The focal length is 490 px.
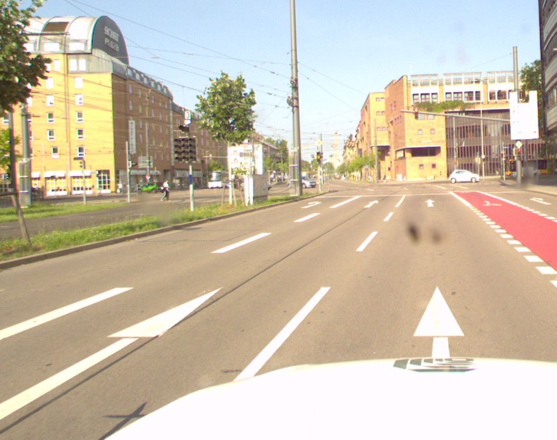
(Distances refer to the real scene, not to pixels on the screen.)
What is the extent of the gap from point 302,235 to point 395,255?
157 inches

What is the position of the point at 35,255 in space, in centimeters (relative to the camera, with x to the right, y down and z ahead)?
(-419, 57, 1096)

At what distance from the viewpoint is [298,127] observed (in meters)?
31.7

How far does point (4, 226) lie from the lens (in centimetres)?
2338

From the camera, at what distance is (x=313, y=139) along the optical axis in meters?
38.5

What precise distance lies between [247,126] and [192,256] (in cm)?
1315

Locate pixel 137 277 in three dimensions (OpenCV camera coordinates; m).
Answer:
(-1.93, 0.81, 8.45)

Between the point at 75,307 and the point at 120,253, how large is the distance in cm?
454

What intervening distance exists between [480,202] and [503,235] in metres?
11.5

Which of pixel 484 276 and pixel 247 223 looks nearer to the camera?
pixel 484 276

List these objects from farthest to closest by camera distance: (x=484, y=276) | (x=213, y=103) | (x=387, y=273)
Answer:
(x=213, y=103), (x=387, y=273), (x=484, y=276)

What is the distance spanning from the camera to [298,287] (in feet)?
22.6

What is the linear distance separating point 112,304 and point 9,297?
1590 mm

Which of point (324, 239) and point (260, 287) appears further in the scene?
point (324, 239)

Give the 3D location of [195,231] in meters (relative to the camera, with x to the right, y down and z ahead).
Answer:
(-2.03, 0.26, 14.85)

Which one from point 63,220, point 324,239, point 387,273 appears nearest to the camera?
point 387,273

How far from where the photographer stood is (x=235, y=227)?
15148 millimetres

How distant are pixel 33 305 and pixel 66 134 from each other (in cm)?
8978

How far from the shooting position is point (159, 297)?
701 centimetres

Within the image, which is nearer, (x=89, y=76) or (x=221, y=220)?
(x=221, y=220)

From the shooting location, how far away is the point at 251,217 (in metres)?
18.6

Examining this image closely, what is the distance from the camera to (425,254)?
28.8 ft

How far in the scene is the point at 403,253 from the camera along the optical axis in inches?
356
